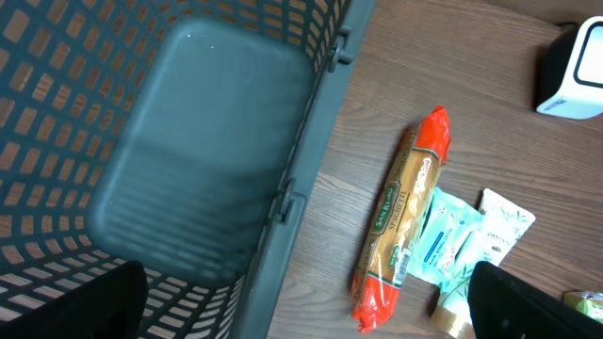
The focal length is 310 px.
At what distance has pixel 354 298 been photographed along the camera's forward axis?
389 mm

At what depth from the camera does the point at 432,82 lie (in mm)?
490

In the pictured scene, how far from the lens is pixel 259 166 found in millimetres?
433

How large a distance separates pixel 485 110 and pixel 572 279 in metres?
0.28

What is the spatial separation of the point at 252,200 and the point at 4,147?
0.26 m

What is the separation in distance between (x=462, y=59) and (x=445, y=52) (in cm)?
3.0

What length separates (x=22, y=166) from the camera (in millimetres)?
283

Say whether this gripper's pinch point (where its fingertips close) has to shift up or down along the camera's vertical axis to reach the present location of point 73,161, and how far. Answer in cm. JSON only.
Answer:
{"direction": "up", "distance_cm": 4.4}

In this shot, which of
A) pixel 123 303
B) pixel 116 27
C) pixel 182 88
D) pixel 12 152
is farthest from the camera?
pixel 182 88

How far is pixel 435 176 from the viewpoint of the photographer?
16.22 inches

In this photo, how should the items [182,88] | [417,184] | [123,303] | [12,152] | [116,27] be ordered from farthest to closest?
[182,88]
[417,184]
[116,27]
[12,152]
[123,303]

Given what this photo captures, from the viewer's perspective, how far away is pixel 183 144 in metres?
0.43

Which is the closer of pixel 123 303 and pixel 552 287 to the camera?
pixel 123 303

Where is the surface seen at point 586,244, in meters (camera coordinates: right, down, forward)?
(0.433, 0.113, 0.463)

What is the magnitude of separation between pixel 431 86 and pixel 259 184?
1.033 feet

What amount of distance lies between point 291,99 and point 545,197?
421 mm

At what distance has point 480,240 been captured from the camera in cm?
41.7

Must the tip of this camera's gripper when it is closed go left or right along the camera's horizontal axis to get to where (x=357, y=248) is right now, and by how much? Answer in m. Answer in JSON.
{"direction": "right", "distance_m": 0.080}

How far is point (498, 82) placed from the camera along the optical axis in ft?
1.63

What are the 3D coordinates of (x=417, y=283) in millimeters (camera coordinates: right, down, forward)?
(166, 165, 441)

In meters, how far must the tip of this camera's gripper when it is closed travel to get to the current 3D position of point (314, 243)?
0.35

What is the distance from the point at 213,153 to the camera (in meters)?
0.43

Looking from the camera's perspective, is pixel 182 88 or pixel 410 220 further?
pixel 182 88

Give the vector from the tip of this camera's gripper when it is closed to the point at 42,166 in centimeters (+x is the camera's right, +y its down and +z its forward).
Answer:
(-26.2, -3.8, 21.0)

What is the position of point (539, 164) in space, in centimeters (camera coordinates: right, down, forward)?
(37.3, -1.0, 47.8)

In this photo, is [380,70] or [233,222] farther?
[380,70]

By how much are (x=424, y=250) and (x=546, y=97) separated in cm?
30.8
